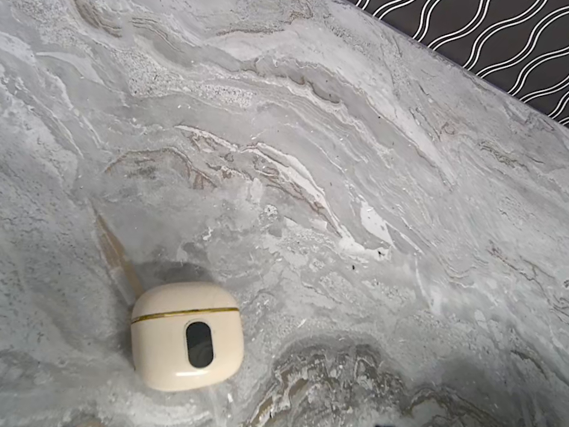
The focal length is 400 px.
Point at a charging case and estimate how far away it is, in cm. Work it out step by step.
Location: (184, 318)
Endpoints: (131, 342), (241, 328)
Size in the image = sqrt((241 - 131)^2 + (342 - 328)^2) = 111 px
Physical size: about 5.2 cm
Distance = focal length * physical size / size in the image = 400 * 5.2 / 111 = 18.7 cm
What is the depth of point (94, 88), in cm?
23.6
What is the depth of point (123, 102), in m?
0.241
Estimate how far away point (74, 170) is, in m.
0.212
